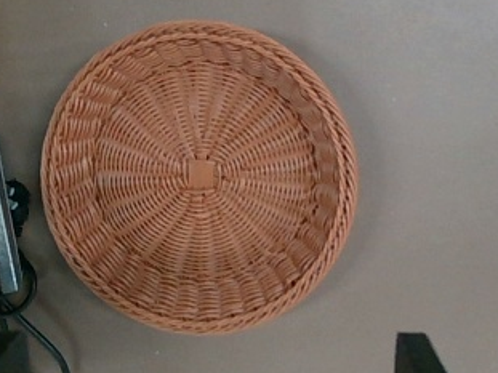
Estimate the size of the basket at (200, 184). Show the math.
Actual span ≈ 28.9 cm
Edges: (42, 177), (356, 177)
Apparent span = 356 − 42 = 314 px
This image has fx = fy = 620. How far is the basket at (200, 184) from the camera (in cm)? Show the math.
Depth = focal length × actual span / apparent span = 620 × 28.9 / 314 = 57.1 cm
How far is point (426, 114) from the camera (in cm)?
61.1
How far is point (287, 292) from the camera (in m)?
0.58
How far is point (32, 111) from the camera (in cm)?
62.2
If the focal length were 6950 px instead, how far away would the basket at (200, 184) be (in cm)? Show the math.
Depth = focal length × actual span / apparent span = 6950 × 28.9 / 314 = 639.7 cm
